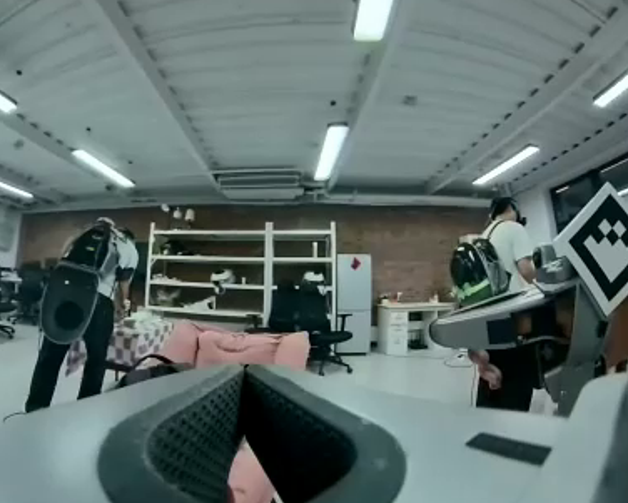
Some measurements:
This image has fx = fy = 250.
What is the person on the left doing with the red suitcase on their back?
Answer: It's a dark backpack, not a red suitcase
How far is the point located at (238, 350) from where the picture was taken?
Answer: roughly 0.99 m
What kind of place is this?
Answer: An indoor office or workshop space
What's the distance to the point at (217, 129) from the camera position?
Answer: roughly 2.75 m
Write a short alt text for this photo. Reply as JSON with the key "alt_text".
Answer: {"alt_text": "Wide-angle view of a room with two people wearing backpacks, white shelves and a brick wall"}
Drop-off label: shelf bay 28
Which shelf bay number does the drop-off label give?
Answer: 28
I need to know which of the point at (296, 116) and the point at (341, 74) is farther from the camera.
Answer: the point at (296, 116)
